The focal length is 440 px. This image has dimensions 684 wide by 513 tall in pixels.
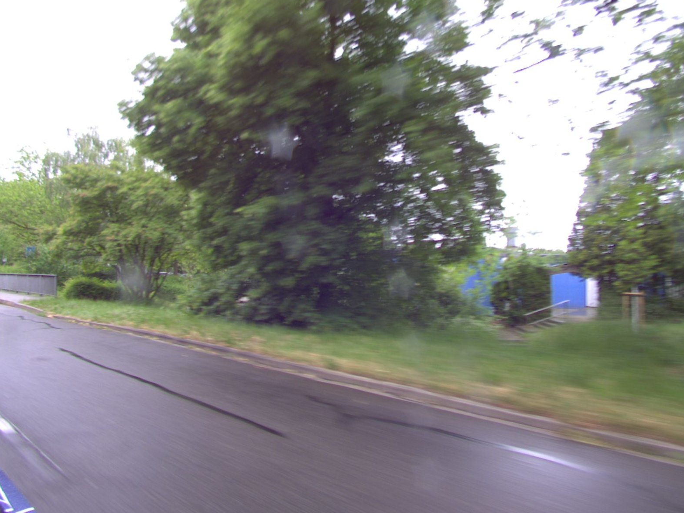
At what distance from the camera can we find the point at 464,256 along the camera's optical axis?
1394cm

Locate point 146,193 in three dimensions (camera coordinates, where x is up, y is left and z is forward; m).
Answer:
(2.22, 7.07, 15.63)

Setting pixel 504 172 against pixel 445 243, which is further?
pixel 445 243

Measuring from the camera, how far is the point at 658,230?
1952cm

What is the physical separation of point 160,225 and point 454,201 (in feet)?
33.6

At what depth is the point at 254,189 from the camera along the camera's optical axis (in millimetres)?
12732

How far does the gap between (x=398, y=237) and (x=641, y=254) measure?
12036mm

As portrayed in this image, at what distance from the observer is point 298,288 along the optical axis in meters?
9.52

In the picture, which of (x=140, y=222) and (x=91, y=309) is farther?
(x=140, y=222)

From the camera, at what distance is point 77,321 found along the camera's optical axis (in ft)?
40.5

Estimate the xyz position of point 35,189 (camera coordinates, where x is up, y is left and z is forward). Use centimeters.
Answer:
(606, 2865, 4024)

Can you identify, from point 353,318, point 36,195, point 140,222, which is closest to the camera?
point 353,318

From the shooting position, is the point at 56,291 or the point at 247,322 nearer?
the point at 247,322

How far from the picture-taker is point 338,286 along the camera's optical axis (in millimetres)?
10563

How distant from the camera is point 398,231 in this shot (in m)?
12.1

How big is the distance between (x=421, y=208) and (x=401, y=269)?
640 centimetres

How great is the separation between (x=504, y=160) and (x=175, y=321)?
900cm

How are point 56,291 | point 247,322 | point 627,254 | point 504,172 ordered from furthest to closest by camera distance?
point 627,254 > point 56,291 > point 504,172 > point 247,322

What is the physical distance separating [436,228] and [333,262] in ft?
23.2

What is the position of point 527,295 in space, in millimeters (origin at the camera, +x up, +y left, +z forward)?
(-2029, -9756, 23108)

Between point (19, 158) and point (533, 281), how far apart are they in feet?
142

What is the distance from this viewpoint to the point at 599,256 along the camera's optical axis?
2207cm

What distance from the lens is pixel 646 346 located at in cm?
662
